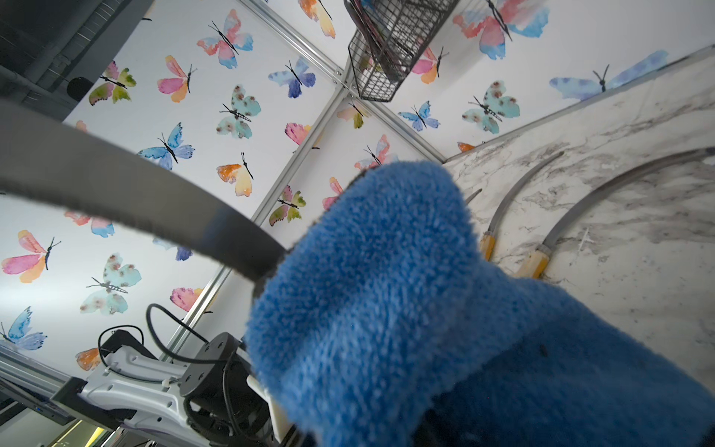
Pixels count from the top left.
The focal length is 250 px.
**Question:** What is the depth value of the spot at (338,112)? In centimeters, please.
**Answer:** 79.6

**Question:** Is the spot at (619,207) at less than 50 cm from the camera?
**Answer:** Yes

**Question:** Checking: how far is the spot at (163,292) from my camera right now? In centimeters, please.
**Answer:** 69.1

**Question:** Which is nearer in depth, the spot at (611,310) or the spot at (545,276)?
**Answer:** spot at (611,310)

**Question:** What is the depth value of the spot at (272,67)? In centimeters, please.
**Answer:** 75.6

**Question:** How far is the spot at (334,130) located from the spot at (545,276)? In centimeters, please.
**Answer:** 66.8

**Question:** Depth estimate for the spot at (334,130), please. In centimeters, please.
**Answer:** 79.8

